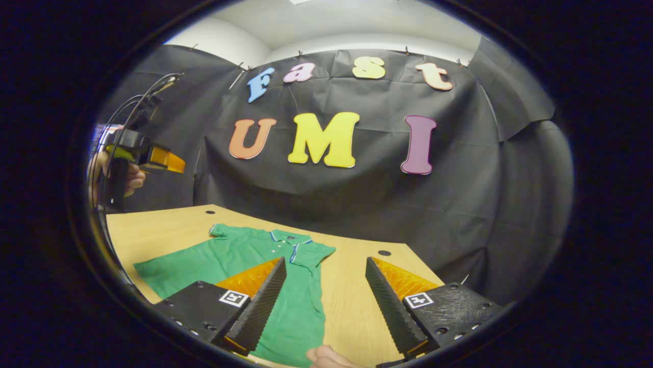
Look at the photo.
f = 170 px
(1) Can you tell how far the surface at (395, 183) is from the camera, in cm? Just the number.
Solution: 68.0
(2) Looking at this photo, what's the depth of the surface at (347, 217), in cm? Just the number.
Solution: 76.3
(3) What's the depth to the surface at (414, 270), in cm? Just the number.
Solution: 42.3
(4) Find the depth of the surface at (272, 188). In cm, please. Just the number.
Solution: 82.6
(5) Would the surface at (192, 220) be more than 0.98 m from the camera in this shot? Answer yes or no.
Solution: No.
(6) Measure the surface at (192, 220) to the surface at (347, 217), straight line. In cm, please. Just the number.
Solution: 74.9
